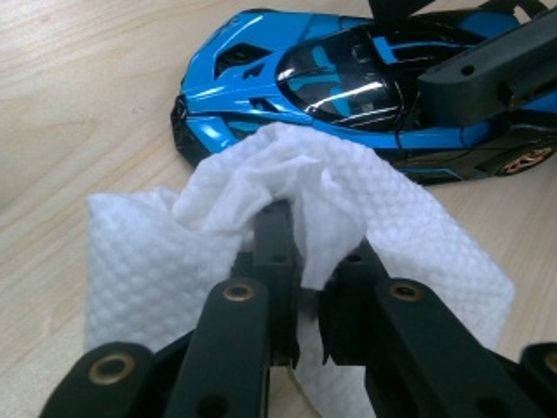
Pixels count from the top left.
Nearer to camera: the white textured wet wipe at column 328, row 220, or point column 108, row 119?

white textured wet wipe at column 328, row 220

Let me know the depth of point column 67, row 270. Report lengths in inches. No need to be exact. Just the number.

4

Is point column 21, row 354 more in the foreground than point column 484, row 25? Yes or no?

yes

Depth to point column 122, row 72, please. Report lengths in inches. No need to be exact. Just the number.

5

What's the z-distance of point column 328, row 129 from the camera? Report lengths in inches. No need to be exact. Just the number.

4

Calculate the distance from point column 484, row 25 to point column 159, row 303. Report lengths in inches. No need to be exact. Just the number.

6

